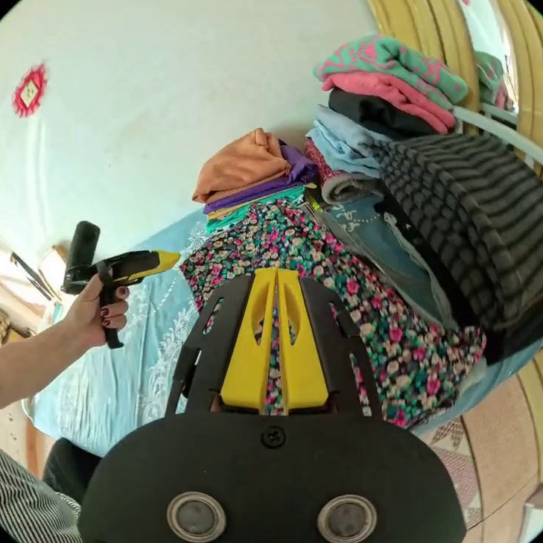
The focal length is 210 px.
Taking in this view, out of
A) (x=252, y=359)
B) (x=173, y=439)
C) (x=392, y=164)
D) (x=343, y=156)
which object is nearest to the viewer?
(x=173, y=439)

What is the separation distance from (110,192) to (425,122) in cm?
102.4

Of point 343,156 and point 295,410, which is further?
point 343,156

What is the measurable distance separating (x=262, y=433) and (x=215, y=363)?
30 mm

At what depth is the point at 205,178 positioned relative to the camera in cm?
39.8

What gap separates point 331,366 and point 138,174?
891 mm

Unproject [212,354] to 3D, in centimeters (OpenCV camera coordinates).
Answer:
(-2.1, 3.0, 7.0)

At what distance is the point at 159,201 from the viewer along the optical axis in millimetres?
783

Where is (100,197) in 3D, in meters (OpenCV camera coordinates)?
(-0.722, -0.314, 0.677)

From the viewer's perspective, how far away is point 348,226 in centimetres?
39.0

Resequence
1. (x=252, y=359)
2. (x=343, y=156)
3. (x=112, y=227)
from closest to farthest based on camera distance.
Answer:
(x=252, y=359), (x=343, y=156), (x=112, y=227)

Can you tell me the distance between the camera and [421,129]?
24.5cm

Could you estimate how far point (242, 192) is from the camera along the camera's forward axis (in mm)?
393

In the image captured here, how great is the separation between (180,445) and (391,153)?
323 mm

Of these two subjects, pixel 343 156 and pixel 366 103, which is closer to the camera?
pixel 366 103

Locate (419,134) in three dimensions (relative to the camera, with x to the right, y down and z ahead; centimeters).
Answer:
(24.5, -23.0, 25.1)

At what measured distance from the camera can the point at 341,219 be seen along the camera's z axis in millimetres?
407

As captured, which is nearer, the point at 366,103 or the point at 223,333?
the point at 223,333

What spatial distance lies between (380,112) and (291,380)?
0.391m

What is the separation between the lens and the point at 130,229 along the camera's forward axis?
2.816ft

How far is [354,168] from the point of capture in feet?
1.119

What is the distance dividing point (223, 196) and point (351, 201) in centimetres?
27.0

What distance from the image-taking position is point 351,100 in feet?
0.902
